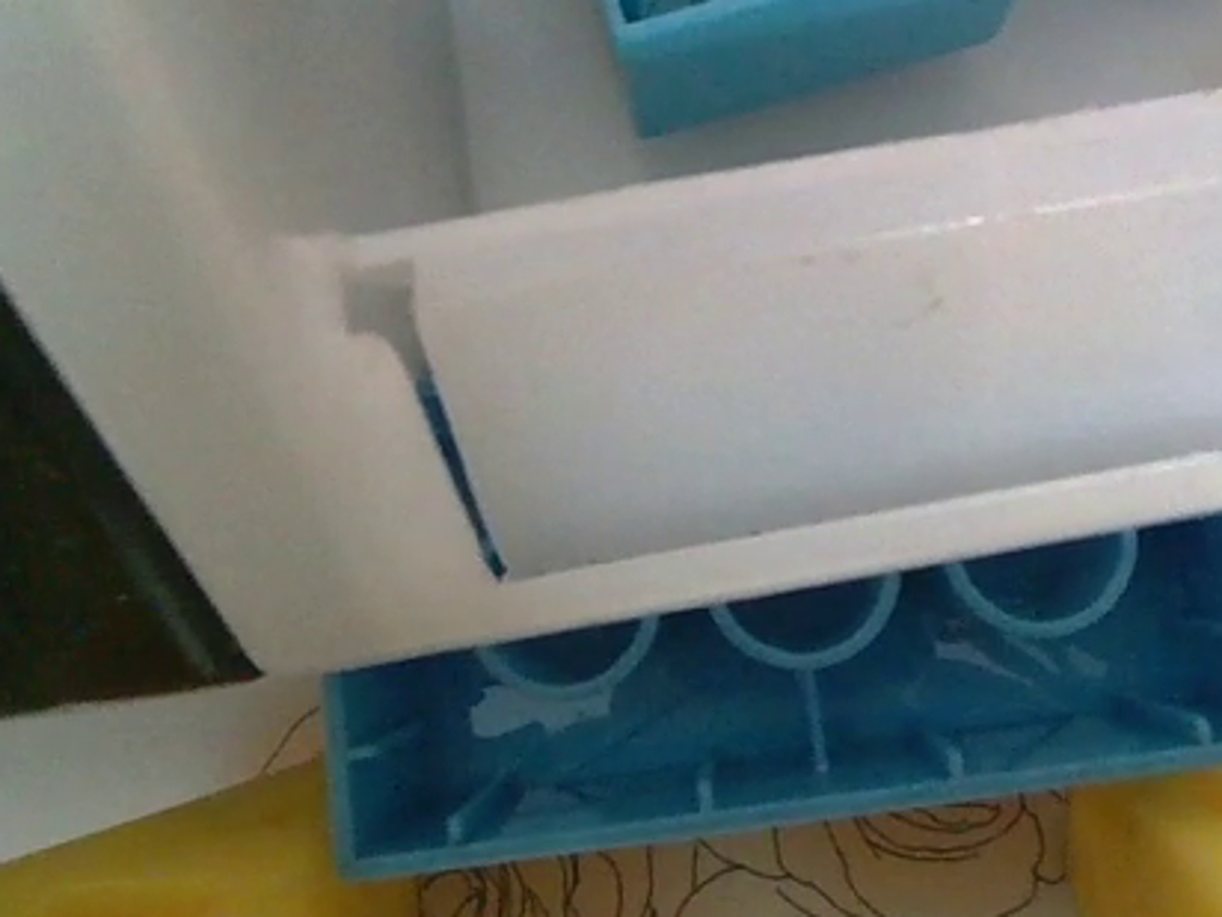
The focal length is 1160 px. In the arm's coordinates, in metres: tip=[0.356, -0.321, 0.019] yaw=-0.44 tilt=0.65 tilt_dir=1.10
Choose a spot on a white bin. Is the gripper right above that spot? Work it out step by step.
White bin: pixel (953, 345)
Where the gripper would land: (747, 798)
Gap right in the picture ≈ 0.011 m
Gap up in the picture ≈ 0.029 m
Picture right, in the arm's axes = (cos(yaw), sin(yaw)) = (cos(-0.44), sin(-0.44)) = (0.905, -0.426)
Picture up, in the arm's axes = (-sin(yaw), cos(yaw)) = (0.426, 0.905)
Move = gap right × picture right + gap up × picture up = 0.011 × (0.905, -0.426) + 0.029 × (0.426, 0.905) = (0.022, 0.022) m
Goal = tip + move = (0.356, -0.321) + (0.022, 0.022) = (0.378, -0.299) m
Length of the move = √(0.022² + 0.022²) = 0.031 m
Lined up (within 0.02 m)? 0.031 ≥ 0.02, so no
